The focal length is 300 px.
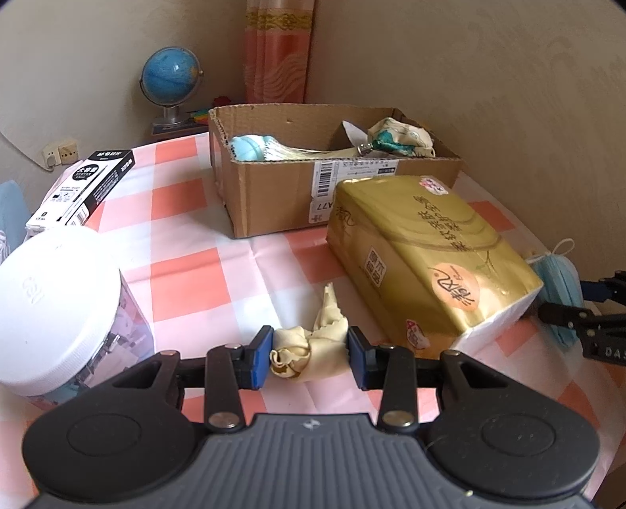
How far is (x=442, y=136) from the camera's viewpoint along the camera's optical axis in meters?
0.43

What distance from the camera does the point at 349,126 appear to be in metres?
0.33

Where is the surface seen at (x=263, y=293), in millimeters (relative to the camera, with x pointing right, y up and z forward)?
(-34, -27, 203)

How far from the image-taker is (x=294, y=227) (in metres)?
0.25

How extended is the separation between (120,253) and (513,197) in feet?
1.53

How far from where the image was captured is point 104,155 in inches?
11.65

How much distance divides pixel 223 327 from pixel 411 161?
0.656 feet

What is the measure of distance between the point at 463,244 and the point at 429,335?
6.3 centimetres

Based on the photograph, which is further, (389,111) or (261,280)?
(389,111)

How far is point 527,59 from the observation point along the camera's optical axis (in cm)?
24.5

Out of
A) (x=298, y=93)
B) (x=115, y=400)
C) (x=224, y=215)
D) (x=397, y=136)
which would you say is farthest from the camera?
(x=298, y=93)

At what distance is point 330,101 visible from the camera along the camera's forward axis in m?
0.71

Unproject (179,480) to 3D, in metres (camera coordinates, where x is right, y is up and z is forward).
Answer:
(-0.024, -0.040, 0.037)

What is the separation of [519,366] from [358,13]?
0.72 meters

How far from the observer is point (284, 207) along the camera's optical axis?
22.9 cm

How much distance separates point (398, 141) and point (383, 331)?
161mm

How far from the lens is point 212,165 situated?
30.2cm

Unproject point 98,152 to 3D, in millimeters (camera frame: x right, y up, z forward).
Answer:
(-283, 138, 301)

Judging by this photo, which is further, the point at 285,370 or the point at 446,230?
the point at 446,230

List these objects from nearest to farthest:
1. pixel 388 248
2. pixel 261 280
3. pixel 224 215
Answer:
1. pixel 388 248
2. pixel 261 280
3. pixel 224 215

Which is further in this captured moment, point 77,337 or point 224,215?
point 224,215

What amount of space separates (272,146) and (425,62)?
363mm

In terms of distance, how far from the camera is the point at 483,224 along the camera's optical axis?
7.45 inches
